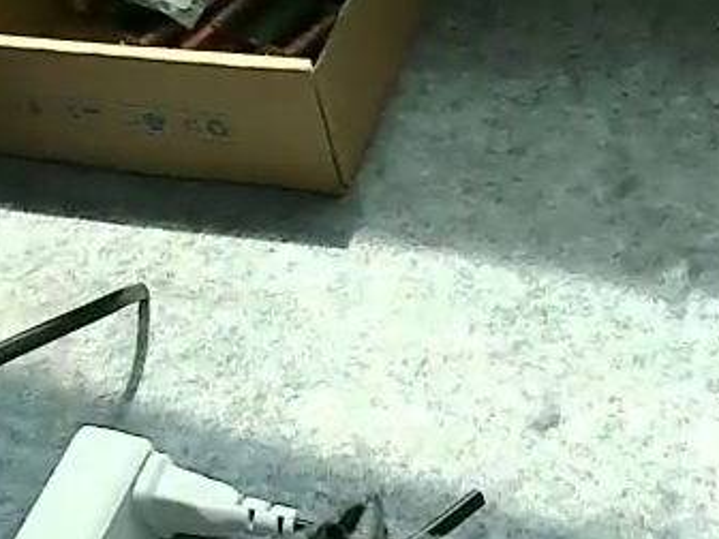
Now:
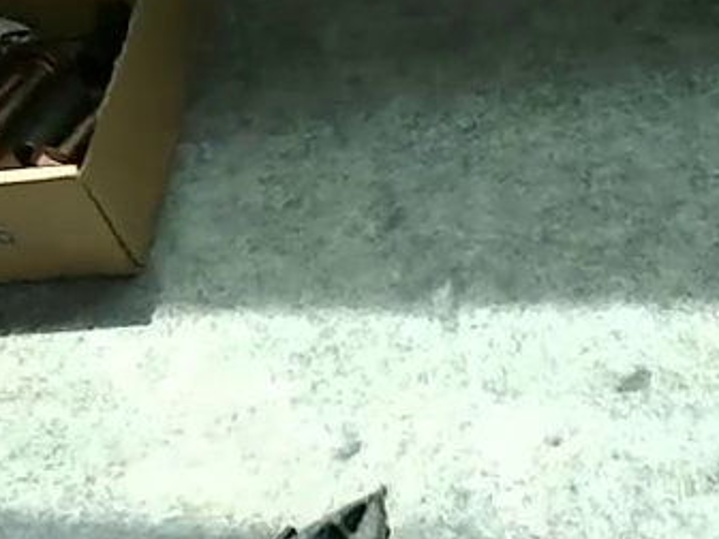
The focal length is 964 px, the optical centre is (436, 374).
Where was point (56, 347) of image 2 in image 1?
[245, 254]
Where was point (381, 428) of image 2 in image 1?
[586, 406]
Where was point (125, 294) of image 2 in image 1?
[324, 212]
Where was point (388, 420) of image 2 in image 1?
[594, 399]
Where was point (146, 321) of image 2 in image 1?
[343, 245]
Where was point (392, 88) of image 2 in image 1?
[641, 50]
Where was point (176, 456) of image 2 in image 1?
[355, 391]
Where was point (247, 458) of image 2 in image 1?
[431, 409]
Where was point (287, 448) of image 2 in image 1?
[477, 406]
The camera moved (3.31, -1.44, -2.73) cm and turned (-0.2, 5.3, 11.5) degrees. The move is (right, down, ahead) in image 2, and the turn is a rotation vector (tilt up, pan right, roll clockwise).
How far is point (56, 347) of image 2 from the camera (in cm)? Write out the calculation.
Same point in image 1: (245, 254)
Lens distortion: small
Without the rotation = (245, 254) rotated by (0.2, -5.3, -11.5) degrees = (130, 298)
Shift in x = 130 - 56 = 74 px
Pixels from centre = 130 - 436 = -306 px
Depth = (focal length * move right - pixels from centre * move ahead) / shift = (964 * 3.31 - (-306) * (-2.73)) / 74 = (3190.84 - 835.38) / 74 = 2355.46 / 74 = 31.8 cm
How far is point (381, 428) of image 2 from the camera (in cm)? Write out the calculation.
Same point in image 1: (586, 406)
Lens distortion: small
Without the rotation = (586, 406) rotated by (0.2, -5.3, -11.5) degrees = (499, 381)
Shift in x = 499 - 381 = 118 px
Pixels from centre = 499 - 436 = 63 px
Depth = (focal length * move right - pixels from centre * move ahead) / shift = (964 * 3.31 - 63 * (-2.73)) / 118 = (3190.84 - (-171.99)) / 118 = 3362.83 / 118 = 28.5 cm
